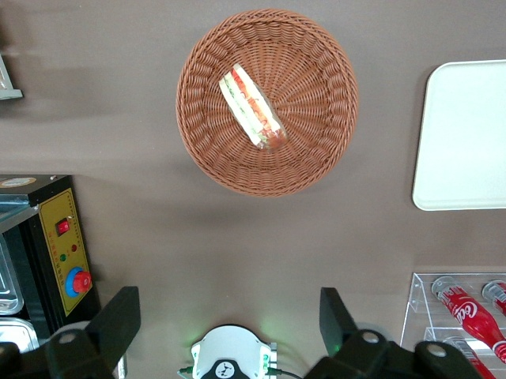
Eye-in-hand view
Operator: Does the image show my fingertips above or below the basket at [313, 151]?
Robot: below
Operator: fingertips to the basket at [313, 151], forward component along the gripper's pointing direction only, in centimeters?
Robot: about 40.3 cm
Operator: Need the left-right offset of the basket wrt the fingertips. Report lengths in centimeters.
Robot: right: 11.9 cm
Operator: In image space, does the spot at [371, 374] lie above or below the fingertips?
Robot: below
